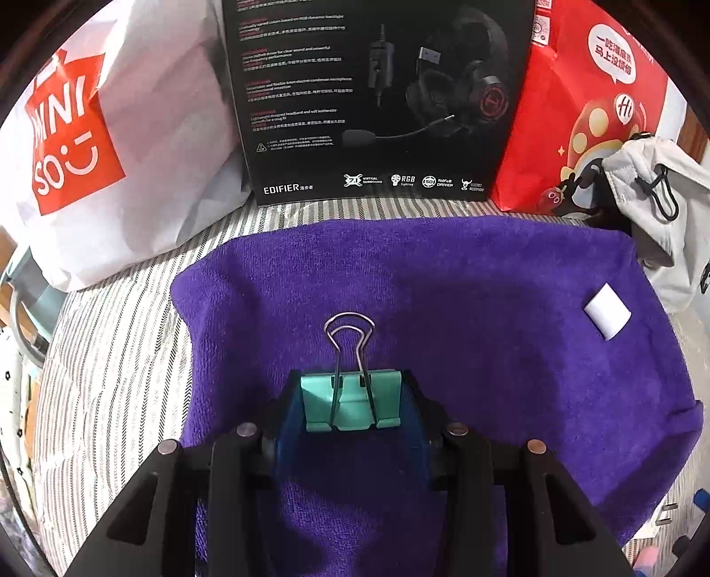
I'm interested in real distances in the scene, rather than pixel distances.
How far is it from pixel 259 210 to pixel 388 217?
105mm

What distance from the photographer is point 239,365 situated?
0.356 ft

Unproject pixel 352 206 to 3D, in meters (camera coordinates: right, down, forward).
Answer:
(0.001, -0.081, 0.206)

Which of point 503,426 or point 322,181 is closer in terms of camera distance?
point 503,426

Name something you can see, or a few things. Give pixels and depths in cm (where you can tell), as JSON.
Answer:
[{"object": "teal binder clip", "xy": [351, 404], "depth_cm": 10.7}, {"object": "white tape roll", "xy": [608, 312]}, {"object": "white shopping bag", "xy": [116, 147]}, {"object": "black headset box", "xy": [377, 98], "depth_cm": 13.9}, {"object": "purple towel", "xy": [444, 275], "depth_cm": 15.1}, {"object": "red bag", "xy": [590, 102]}]

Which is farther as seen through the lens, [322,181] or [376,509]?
[322,181]

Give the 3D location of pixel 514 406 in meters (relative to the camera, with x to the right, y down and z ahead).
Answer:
(0.084, 0.050, 0.114)

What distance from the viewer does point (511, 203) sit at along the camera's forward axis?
0.203m

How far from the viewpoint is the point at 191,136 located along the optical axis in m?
0.124

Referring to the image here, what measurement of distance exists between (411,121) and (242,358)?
0.182 meters

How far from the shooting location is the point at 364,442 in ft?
0.357

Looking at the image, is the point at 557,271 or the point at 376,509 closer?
the point at 376,509

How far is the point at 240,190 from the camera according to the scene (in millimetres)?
189

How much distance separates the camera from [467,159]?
18.0 cm

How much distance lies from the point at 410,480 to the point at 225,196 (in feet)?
0.711

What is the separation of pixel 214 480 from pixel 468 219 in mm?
166

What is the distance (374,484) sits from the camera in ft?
0.324

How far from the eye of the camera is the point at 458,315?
0.469 feet
